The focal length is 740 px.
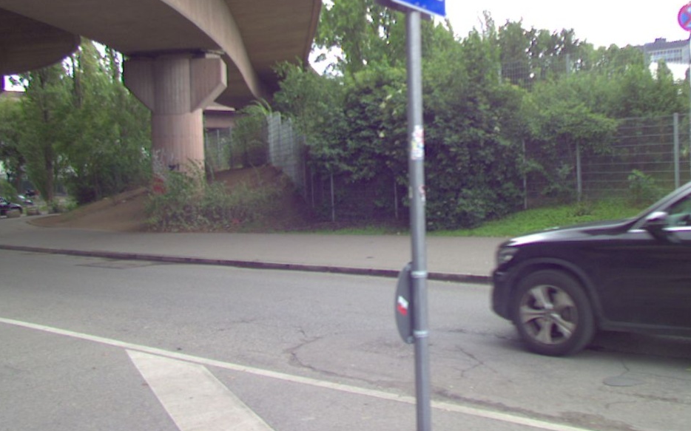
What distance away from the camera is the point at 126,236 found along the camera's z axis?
80.1ft

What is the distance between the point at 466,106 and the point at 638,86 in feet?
13.7

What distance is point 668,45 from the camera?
855 inches

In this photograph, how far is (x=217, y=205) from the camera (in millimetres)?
25161

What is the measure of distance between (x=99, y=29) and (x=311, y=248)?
10.6 meters

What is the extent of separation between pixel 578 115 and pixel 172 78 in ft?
53.7

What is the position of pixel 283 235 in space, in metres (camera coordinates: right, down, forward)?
(-1.72, 0.53, 20.99)

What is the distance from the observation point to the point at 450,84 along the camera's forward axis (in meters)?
19.0

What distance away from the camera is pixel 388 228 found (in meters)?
19.9

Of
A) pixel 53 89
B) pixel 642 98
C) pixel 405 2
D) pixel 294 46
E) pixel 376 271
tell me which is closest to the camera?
pixel 405 2

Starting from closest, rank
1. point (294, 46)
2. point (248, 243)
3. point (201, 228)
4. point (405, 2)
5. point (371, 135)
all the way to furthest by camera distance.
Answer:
point (405, 2) < point (248, 243) < point (371, 135) < point (201, 228) < point (294, 46)

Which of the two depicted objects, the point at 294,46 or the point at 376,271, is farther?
the point at 294,46

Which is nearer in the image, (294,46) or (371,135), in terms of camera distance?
(371,135)

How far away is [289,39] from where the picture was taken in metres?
41.0

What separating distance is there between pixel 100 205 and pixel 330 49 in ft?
79.2

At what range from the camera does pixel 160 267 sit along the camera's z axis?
630 inches

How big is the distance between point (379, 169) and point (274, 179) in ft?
31.4

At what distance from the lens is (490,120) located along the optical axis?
18392 mm

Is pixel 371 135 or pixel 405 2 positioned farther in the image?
pixel 371 135

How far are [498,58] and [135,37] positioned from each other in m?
12.3

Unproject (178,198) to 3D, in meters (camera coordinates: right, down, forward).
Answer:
(-5.50, -0.55, 24.66)

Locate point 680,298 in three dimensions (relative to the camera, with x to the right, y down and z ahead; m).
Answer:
(2.55, 0.61, 5.53)

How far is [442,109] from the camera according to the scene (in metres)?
17.5
